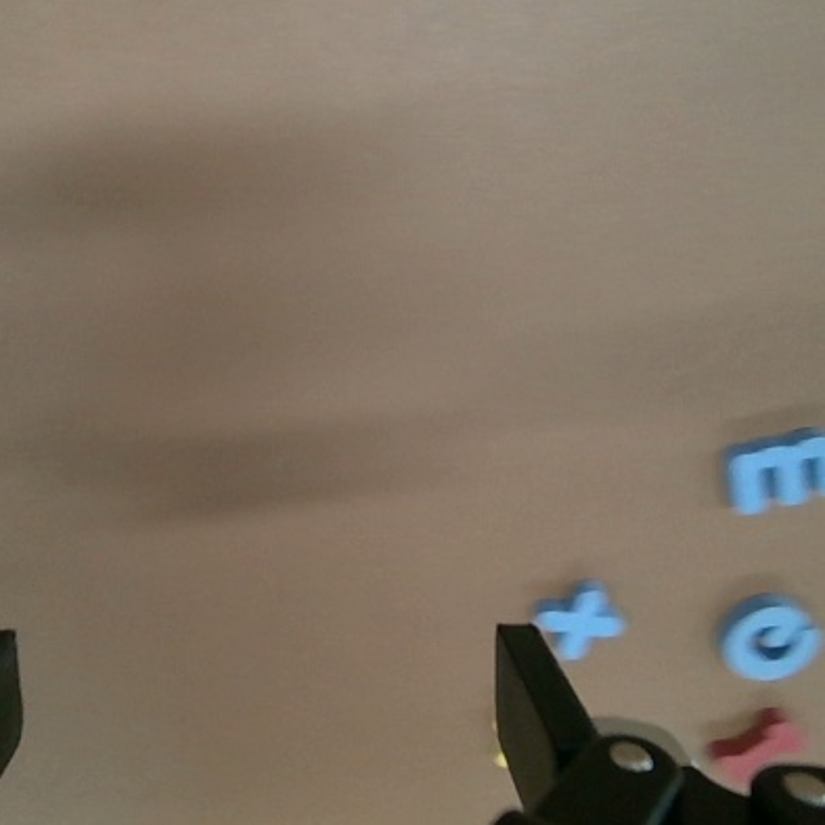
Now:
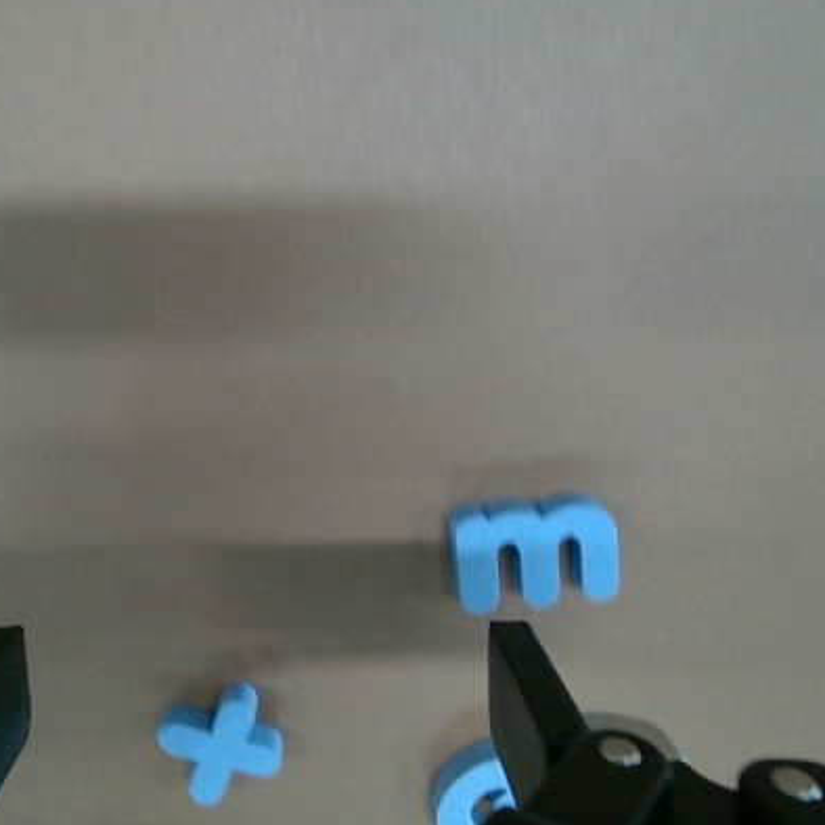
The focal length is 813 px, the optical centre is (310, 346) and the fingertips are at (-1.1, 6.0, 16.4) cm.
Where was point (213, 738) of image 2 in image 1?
[573, 616]
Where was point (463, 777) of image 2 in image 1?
[738, 623]
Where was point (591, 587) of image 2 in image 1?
out of view
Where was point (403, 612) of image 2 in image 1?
[693, 519]
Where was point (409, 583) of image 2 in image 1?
[696, 499]
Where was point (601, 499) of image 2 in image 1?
out of view
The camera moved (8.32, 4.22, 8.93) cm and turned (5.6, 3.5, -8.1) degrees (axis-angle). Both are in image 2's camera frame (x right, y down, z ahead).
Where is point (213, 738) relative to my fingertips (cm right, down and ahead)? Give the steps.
Match in image 1: (573, 616)
Lens distortion: small
With the camera's turn undone = (573, 616) rotated by (-5.6, -3.5, 8.1) degrees = (482, 734)
Disparity in x = 482 − 213 = 269 px
Pixels from centre = 482 − 310 = 172 px
Depth = (focal length × move right − pixels from centre × move ahead) / disparity = (813 × 8.32 − 172 × 8.93) / 269 = (6764.16 − 1535.96) / 269 = 5228.2 / 269 = 19.4 cm
Right of the camera = (x − centre x) × depth / focal length = (213 − 310) × 19.4 / 813 = -2.3 cm
Down from the camera = (y − centre y) × depth / focal length = (738 − 346) × 19.4 / 813 = 9.4 cm
Offset = (right, down, depth) − fingertips = (-2.3, 9.4, 19.4) − (-1.1, 6.0, 16.4) = (-1.2, 3.4, 3.0) cm
If I closed now, would that point be between the fingertips? no
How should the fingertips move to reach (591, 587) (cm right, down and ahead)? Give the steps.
Match in image 1: out of view, so can't triangulate
Depth by eye ≈ 18.1 cm
Right of the camera = (x − centre x) × depth / focal length = (591 − 310) × 18.1 / 813 = 6.3 cm
Down from the camera = (y − centre y) × depth / focal length = (587 − 346) × 18.1 / 813 = 5.4 cm
Offset = (right, down, depth) − fingertips = (6.3, 5.4, 18.1) − (-1.1, 6.0, 16.4) = (7.4, -0.6, 1.7) cm
If I closed now, would that point be between the fingertips? no
